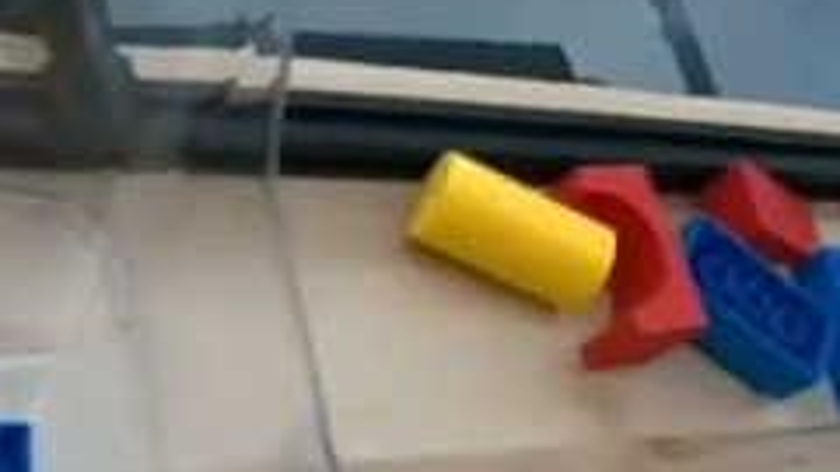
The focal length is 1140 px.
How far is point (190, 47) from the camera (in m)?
0.349
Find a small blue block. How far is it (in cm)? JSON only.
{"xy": [768, 319], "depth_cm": 38.8}
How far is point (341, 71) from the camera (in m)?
0.367
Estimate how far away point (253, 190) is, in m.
0.347
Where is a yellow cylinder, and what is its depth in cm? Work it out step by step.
Location: (495, 225)
Endpoints: (425, 192), (608, 279)
Apparent span = √((608 - 425)² + (279 - 192)²) = 203 px
True span ≈ 6.5 cm
Depth = focal length · true span / apparent span = 1140 · 6.5 / 203 = 36.5 cm
